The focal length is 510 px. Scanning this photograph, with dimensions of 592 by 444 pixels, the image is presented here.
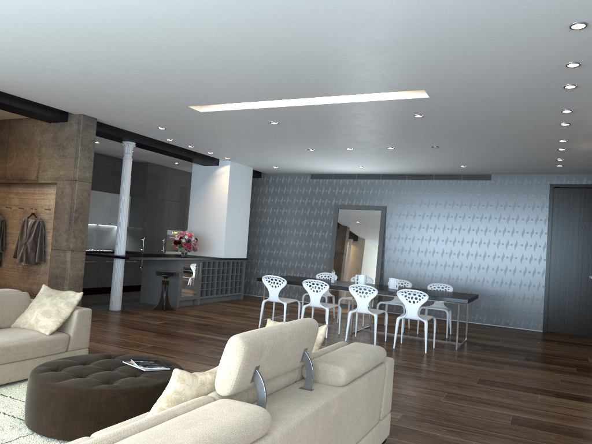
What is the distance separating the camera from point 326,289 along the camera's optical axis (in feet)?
24.6

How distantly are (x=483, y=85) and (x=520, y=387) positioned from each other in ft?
10.3

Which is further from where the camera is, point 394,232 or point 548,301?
point 394,232

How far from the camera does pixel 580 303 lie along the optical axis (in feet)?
31.2

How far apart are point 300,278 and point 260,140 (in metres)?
2.50

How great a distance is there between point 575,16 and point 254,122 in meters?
4.50

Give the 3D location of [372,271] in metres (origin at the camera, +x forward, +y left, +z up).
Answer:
(11.08, -1.65, -1.07)

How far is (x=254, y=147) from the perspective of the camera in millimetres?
9085

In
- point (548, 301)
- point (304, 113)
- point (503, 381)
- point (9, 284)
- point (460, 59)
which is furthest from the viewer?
point (548, 301)

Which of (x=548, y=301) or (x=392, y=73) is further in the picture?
(x=548, y=301)

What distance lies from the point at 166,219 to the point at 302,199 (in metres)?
3.36

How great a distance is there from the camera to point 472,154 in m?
8.37

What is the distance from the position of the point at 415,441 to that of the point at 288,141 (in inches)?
223

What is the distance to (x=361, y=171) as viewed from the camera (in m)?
11.2

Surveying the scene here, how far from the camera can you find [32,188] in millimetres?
7927

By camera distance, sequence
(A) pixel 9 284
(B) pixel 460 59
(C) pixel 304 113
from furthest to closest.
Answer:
(A) pixel 9 284 → (C) pixel 304 113 → (B) pixel 460 59

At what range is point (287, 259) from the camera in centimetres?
1216

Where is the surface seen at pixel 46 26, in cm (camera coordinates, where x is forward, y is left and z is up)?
(426, 207, 162)

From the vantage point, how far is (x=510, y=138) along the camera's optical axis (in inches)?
279

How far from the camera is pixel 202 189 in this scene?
1114 centimetres

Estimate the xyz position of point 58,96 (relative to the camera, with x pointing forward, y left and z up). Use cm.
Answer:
(652, 302, 159)

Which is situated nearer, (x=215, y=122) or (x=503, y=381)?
(x=503, y=381)

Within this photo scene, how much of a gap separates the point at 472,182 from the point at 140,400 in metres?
8.71
